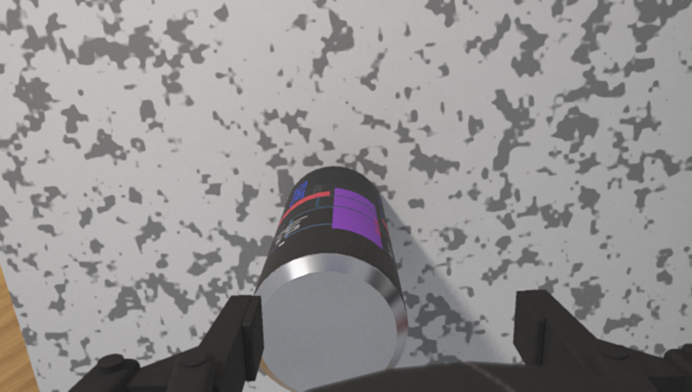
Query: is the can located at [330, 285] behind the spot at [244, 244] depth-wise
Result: no
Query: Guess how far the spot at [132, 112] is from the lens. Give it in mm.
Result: 292 millimeters
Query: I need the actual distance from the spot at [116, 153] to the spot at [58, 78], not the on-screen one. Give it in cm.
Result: 4.7 centimeters
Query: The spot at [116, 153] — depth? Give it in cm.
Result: 29.8 centimeters
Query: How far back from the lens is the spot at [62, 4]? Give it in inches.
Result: 10.9 inches
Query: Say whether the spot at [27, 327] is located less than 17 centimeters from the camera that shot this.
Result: no
